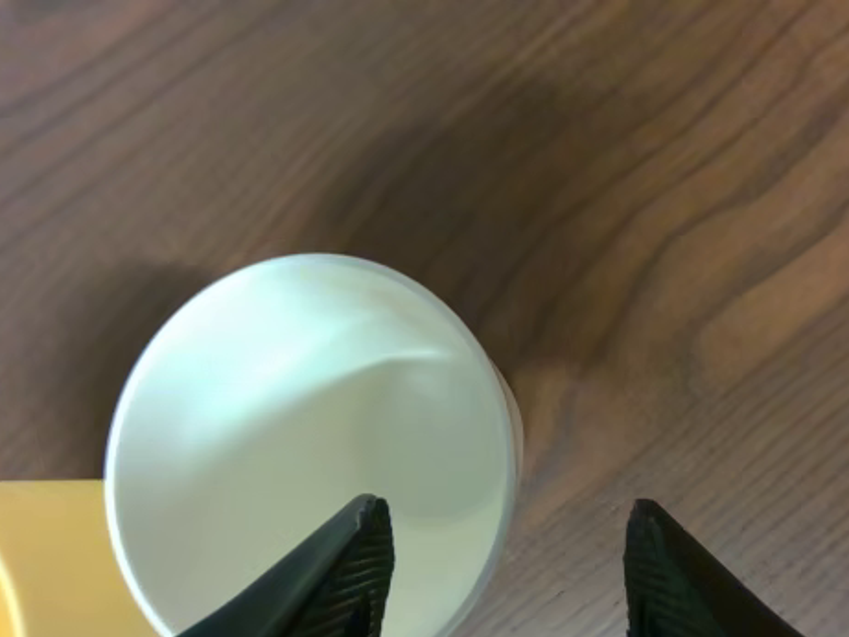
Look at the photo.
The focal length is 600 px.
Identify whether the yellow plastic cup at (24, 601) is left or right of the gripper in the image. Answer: Left.
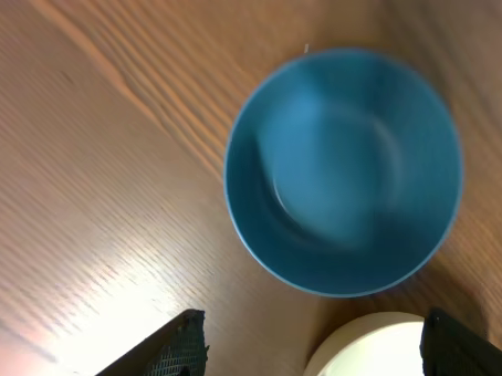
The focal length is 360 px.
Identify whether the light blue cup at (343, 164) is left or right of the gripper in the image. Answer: Right.
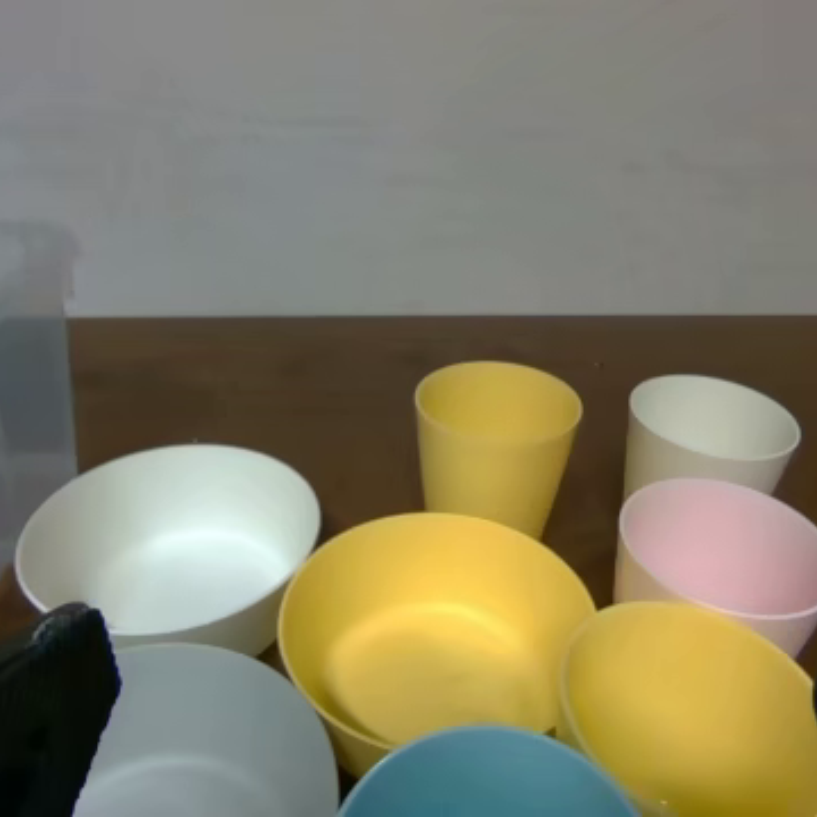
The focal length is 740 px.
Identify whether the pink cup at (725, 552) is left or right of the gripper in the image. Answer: Right.
